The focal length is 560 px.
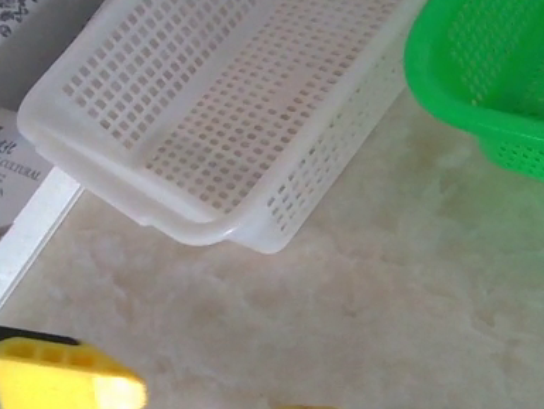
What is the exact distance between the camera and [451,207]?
37.8cm

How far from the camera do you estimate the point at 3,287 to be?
500 mm

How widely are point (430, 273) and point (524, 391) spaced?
92mm

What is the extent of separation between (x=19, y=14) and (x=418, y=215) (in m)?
0.57

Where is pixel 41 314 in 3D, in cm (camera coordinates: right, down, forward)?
(-19.5, 9.4, 47.6)

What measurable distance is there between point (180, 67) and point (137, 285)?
20.8 cm

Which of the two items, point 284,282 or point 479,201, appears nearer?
point 479,201

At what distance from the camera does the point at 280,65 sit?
0.51 m

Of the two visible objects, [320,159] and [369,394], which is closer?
[369,394]

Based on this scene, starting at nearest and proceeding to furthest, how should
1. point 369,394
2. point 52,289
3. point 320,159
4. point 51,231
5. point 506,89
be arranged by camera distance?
point 369,394, point 320,159, point 506,89, point 52,289, point 51,231

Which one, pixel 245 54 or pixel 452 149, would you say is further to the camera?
pixel 245 54

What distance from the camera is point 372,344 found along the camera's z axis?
1.145ft

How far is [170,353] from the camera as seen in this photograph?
0.41 metres

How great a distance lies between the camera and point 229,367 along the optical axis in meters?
0.38

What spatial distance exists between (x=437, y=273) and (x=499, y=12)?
188mm

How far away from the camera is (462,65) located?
365 mm

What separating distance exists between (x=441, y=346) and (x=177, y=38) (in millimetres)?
358

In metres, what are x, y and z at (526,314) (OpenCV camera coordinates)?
(0.151, 0.066, 0.321)

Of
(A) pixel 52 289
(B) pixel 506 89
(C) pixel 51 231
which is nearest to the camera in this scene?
(B) pixel 506 89

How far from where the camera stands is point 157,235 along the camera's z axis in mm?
471

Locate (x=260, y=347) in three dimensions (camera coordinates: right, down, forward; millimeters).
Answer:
(-8, 98, 379)

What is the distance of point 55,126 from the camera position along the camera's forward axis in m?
0.46

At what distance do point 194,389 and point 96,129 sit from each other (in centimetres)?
24.2
